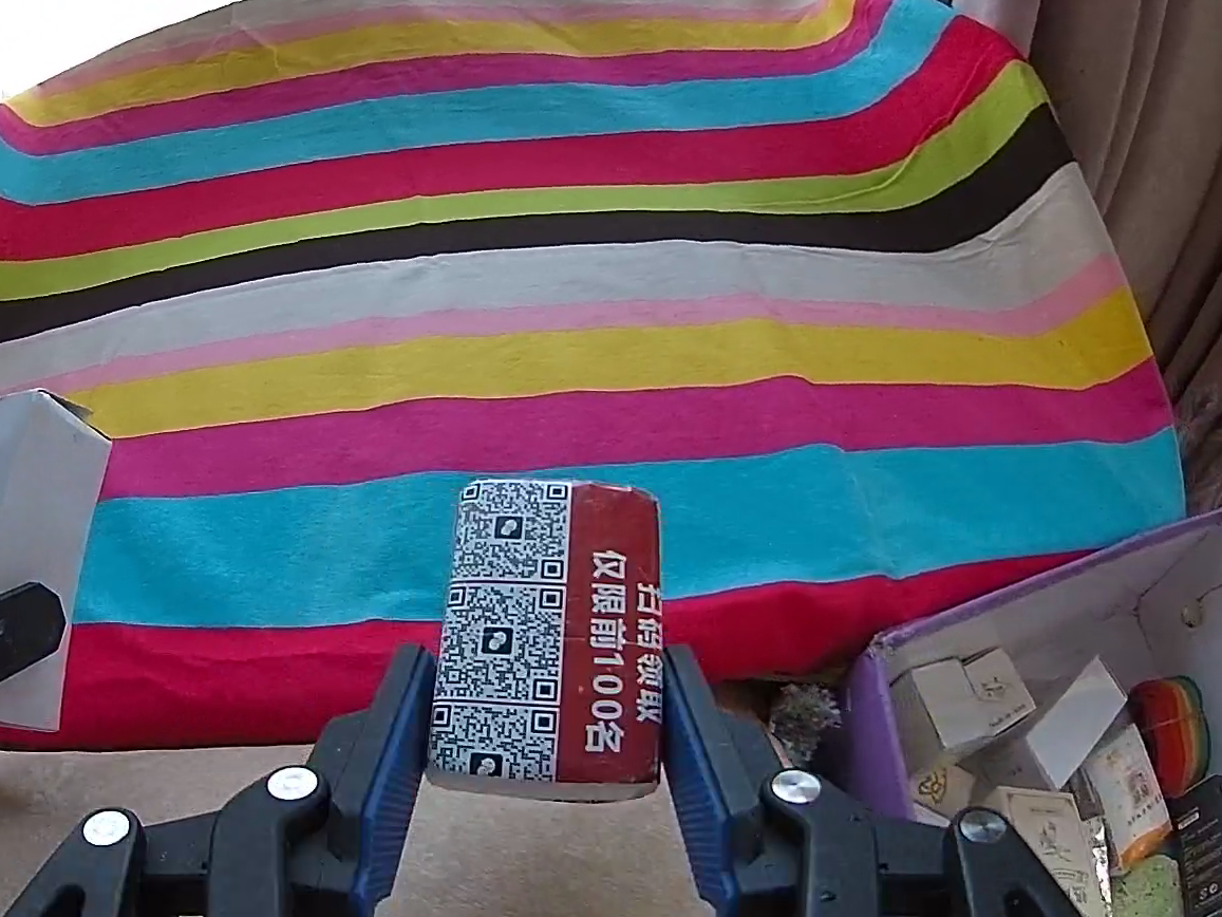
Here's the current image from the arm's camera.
How far should the jaws open to grab the small red pack (cm)? Reply in plain English.
=> It's about 3.8 centimetres across.
Quick check: how far is the multicoloured striped cloth @ column 508, row 311 from the small red pack @ column 551, row 637 (cm)? Reply in plain English.
=> That's roughly 24.7 centimetres.
